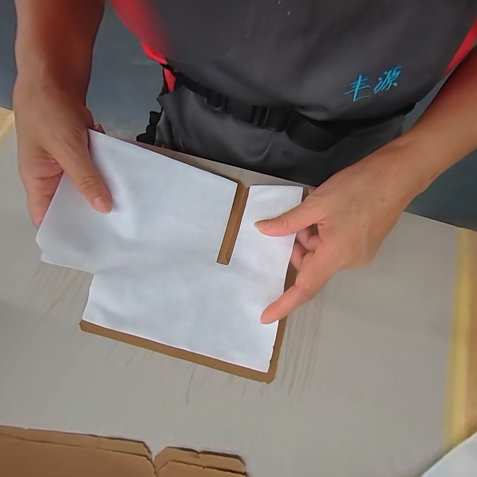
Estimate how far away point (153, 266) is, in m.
0.200
